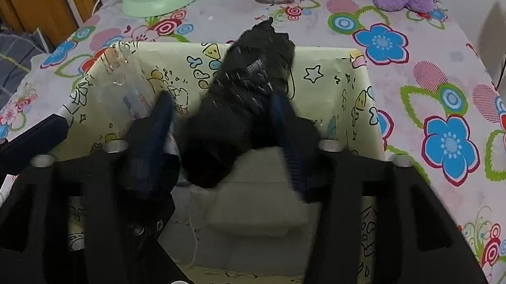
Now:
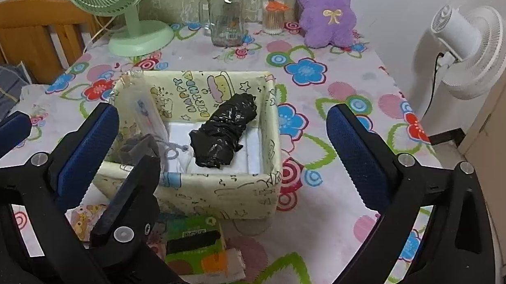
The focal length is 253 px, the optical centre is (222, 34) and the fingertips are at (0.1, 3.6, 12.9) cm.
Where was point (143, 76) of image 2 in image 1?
[138, 52]
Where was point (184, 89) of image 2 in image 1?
[205, 75]
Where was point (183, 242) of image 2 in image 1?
out of view
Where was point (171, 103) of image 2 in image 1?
[186, 95]
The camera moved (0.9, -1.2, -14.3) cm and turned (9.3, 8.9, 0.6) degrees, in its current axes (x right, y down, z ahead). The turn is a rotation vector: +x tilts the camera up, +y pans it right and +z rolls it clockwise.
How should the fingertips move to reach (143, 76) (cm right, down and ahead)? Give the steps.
Same point in image 1: (138, 52)
Lens distortion: small
Without the rotation = (138, 52) rotated by (-9.3, -8.9, -0.6) degrees = (89, 98)
Shift in x = 89 − 143 = -54 px
Pixels from centre = 89 − 222 = -133 px
Depth = (focal length × move right − pixels from centre × move ahead) / shift = (253 × 0.9 − (-133) × (-14.3)) / (-54) = (227.7 − 1901.9) / (-54) = -1674.2 / (-54) = 31.0 cm
Right of the camera ≈ -10.1 cm
Down from the camera ≈ 5.4 cm
Offset = (right, down, depth) − fingertips = (-10.1, 5.4, 31.0) − (0.1, 3.6, 12.9) = (-10.2, 1.8, 18.1) cm
Would the fingertips close on that exact spot? no
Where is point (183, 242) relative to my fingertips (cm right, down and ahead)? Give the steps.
Same point in image 1: out of view, so can't triangulate
Depth ≈ 17.0 cm
Right of the camera ≈ -3.5 cm
Down from the camera ≈ 19.2 cm
Offset = (right, down, depth) − fingertips = (-3.5, 19.2, 17.0) − (0.1, 3.6, 12.9) = (-3.6, 15.6, 4.1) cm
Would the fingertips close on that exact spot? no
